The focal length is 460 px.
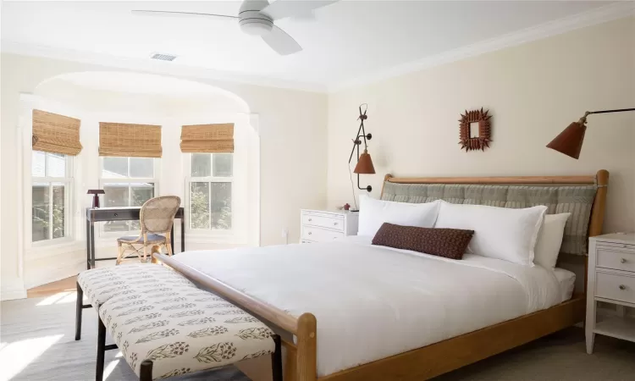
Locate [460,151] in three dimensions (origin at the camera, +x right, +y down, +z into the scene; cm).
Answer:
(124, -34, 401)

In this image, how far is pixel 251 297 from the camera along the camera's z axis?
2.18m

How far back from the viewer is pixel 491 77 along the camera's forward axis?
3789mm

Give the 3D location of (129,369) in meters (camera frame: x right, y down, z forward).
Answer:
(-1.04, 0.99, 2.55)

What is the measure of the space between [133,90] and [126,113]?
30 cm

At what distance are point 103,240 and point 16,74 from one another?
2274mm

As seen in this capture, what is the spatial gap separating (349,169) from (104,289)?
331 cm

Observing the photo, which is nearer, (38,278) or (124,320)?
(124,320)

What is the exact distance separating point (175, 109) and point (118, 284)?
3819 millimetres

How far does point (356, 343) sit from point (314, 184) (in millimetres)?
3687

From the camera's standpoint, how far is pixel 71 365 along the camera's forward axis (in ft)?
8.54

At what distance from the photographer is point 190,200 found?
5906mm

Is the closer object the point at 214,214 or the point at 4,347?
the point at 4,347

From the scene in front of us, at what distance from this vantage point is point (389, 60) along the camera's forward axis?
437 cm

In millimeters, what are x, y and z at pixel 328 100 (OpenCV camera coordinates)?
(138, -1091, 5590)

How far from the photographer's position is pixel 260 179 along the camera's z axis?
5.13 m

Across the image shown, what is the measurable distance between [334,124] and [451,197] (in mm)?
2107

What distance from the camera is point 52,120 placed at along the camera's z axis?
16.0 feet

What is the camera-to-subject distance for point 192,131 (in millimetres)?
5816

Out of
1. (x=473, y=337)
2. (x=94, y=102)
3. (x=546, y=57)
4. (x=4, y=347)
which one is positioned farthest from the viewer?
(x=94, y=102)

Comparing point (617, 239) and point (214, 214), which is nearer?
point (617, 239)

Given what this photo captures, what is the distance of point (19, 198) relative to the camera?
397 centimetres

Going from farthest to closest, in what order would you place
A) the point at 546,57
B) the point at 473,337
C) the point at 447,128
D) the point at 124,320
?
1. the point at 447,128
2. the point at 546,57
3. the point at 473,337
4. the point at 124,320
